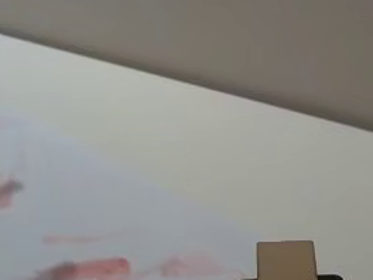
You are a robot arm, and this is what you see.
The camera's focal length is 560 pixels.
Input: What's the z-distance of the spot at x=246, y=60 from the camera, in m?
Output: 0.428m.
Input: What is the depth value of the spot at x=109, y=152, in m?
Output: 0.398m.
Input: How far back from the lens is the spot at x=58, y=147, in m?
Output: 0.407m.
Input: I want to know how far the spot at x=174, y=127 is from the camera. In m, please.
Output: 0.412m.
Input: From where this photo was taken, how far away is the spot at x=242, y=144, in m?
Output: 0.394m.
